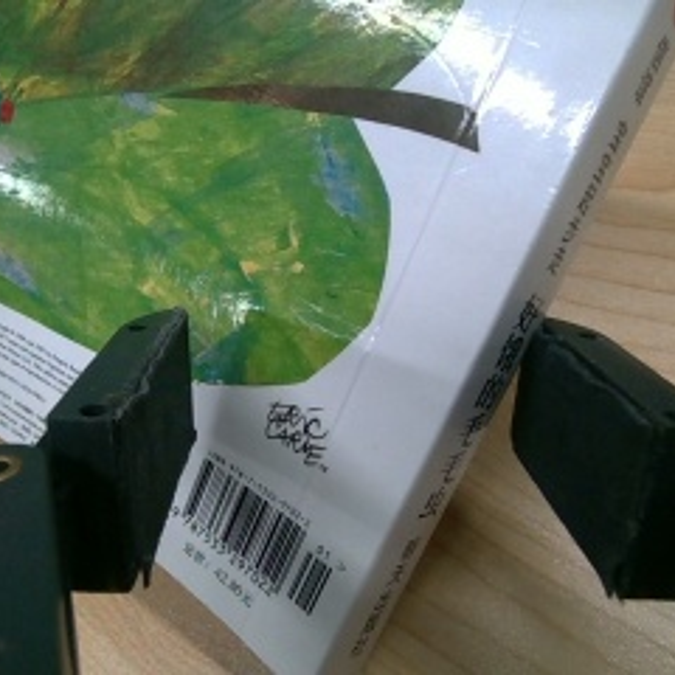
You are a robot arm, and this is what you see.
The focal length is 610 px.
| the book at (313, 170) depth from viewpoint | 9 cm |
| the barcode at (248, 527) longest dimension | 2 cm |
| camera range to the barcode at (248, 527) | 9 cm |
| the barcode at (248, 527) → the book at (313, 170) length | 5 cm |
